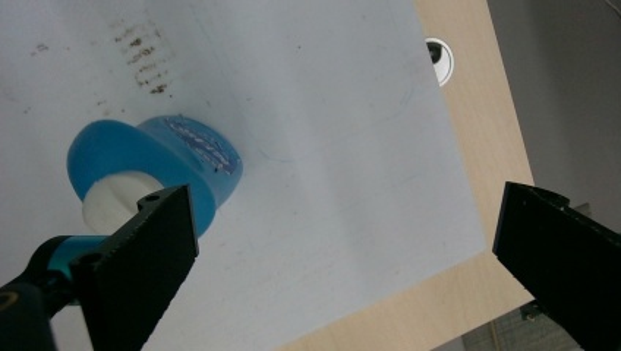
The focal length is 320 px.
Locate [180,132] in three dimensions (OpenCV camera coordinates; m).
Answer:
(-0.095, -0.032, 0.235)

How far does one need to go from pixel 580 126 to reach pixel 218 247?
1429mm

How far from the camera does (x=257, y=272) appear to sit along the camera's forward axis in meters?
0.35

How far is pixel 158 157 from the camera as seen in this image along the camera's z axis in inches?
6.35

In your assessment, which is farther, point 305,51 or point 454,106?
point 454,106

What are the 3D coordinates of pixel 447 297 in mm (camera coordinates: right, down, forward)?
(180, 158, 411)

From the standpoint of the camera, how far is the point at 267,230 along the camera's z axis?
34.1 centimetres

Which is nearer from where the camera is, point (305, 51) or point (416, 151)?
point (305, 51)

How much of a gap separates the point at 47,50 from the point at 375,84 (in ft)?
1.01

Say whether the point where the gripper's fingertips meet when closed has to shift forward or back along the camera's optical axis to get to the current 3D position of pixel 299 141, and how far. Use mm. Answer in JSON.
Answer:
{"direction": "forward", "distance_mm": 217}

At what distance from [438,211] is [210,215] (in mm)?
280

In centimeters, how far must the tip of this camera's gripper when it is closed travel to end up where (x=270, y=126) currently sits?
22.4

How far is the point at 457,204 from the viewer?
1.206 feet

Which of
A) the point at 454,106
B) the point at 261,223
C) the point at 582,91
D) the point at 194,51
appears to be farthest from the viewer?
the point at 582,91

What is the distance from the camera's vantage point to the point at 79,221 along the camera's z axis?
0.31 m

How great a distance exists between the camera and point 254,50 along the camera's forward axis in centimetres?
30.8

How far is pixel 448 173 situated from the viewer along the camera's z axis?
35.9 centimetres

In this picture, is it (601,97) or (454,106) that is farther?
(601,97)

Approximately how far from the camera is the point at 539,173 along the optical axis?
1.20m

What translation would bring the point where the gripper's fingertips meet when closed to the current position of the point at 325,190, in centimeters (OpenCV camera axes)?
(0.9, 0.8, 23.0)

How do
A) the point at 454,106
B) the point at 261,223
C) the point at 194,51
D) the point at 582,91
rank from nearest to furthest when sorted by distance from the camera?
the point at 194,51 → the point at 261,223 → the point at 454,106 → the point at 582,91

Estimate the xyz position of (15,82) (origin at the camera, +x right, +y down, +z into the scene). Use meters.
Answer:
(-0.265, -0.084, 0.285)

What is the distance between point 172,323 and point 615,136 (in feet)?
5.32

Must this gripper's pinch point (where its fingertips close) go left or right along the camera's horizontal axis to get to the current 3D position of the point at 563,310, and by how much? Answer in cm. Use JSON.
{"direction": "right", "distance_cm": 5.2}

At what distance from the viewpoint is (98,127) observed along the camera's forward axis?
0.16 m

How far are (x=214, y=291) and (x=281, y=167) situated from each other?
155 millimetres

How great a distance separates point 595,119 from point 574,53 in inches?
10.45
